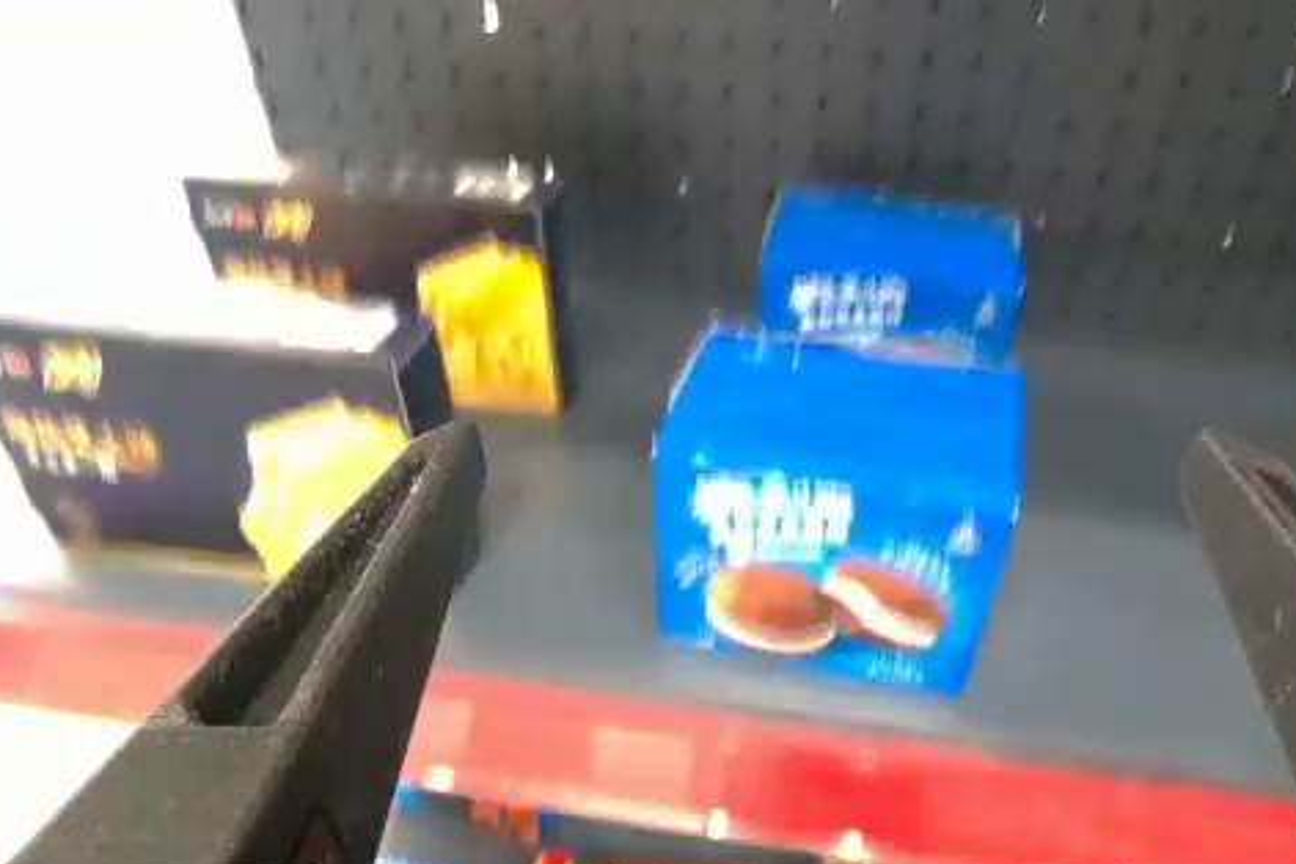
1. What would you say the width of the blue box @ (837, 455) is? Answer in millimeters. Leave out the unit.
108
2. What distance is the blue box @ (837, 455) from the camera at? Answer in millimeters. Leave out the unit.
272
